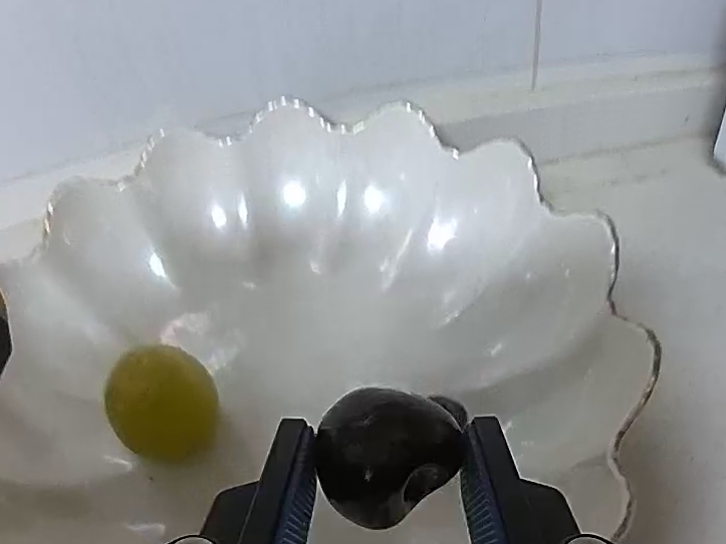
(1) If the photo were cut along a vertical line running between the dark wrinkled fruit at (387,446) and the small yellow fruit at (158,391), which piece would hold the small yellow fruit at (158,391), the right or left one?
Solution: left
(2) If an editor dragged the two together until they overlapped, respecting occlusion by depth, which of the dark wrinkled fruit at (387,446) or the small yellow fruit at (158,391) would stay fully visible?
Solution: the dark wrinkled fruit
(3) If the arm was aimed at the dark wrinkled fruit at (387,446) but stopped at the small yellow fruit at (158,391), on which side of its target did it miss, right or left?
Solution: left
